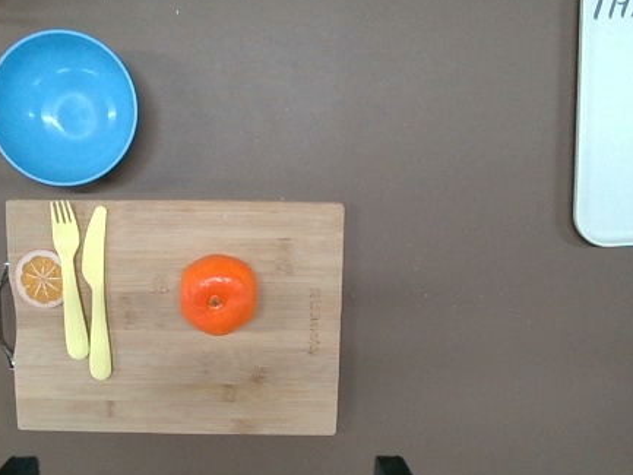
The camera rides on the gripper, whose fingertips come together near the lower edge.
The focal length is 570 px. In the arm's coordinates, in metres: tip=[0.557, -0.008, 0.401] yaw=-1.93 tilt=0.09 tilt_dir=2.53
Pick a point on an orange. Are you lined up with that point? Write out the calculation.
Orange: pixel (218, 294)
Going straight down, the gripper lands at: (243, 248)
Error right in the picture ≈ -0.020 m
Error up in the picture ≈ -0.031 m
Picture right, in the arm's axes = (cos(yaw), sin(yaw)) = (cos(-1.93), sin(-1.93)) = (-0.352, -0.936)
Picture up, in the arm's axes = (-sin(yaw), cos(yaw)) = (0.936, -0.352)
Move = error right × picture right + error up × picture up = -0.020 × (-0.352, -0.936) + (-0.031) × (0.936, -0.352) = (-0.022, 0.030) m
Target = tip + move = (0.557, -0.008) + (-0.022, 0.030) = (0.535, 0.022) m
Length of the move = √((-0.022)² + 0.030²) = 0.037 m
Lined up (within 0.02 m)? 0.037 ≥ 0.02, so no
